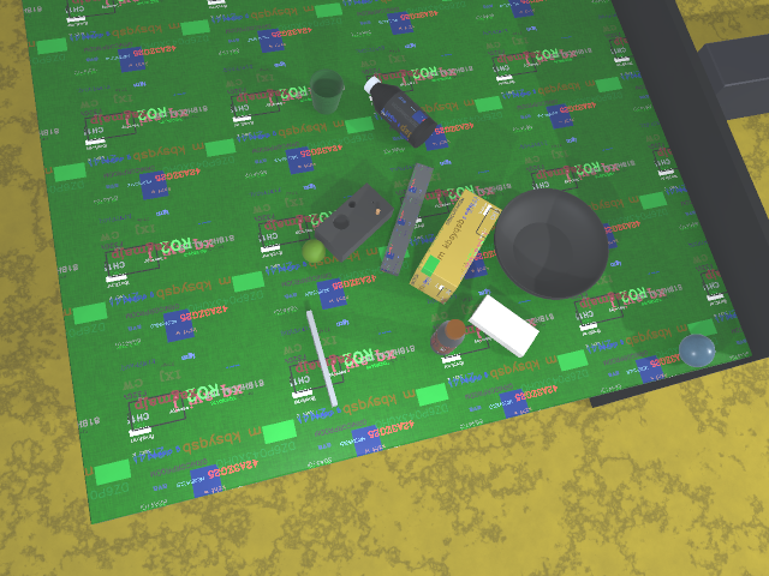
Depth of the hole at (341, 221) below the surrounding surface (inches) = 0.4
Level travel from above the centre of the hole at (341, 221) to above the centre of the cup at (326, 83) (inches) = 9.8
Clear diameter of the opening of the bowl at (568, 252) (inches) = 7.8
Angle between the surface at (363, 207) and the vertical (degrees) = 90
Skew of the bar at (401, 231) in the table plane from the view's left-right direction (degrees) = 72
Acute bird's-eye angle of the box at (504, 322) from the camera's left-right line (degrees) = 36
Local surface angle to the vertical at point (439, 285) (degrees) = 1
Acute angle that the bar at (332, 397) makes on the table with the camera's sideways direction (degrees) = 73
